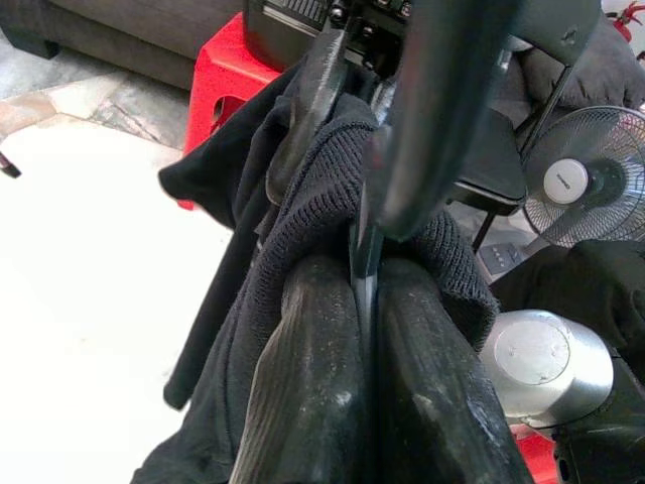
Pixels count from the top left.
camera range to point (104, 98) (inches):
48.5
point (155, 322) depth from viewpoint (inches):
35.0
closer to viewer point (557, 439) vs point (161, 351):
point (557, 439)
camera-to-point (613, 137) distance (inches):
34.1
shallower of point (21, 325) and point (360, 102):
point (360, 102)
